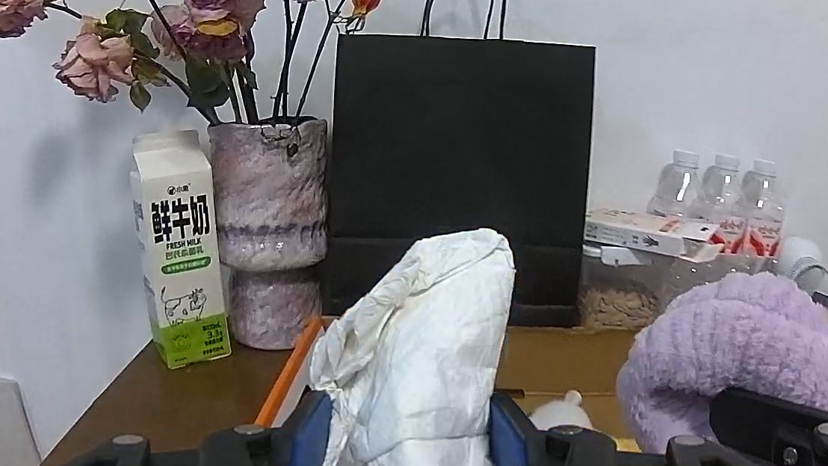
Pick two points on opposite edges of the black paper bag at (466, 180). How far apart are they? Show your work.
Real size: about 25.4 cm
Edges: (328, 171), (588, 188)
Apparent size = sqrt((588 - 328)^2 + (188 - 171)^2) = 261 px
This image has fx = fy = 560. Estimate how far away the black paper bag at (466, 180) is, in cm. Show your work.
Depth = focal length * real size / apparent size = 560 * 25.4 / 261 = 54.5 cm
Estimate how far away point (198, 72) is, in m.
0.498
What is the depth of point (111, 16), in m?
0.449
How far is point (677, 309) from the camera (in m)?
0.170
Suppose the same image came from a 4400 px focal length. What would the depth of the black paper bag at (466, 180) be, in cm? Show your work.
Depth = focal length * real size / apparent size = 4400 * 25.4 / 261 = 428.2 cm
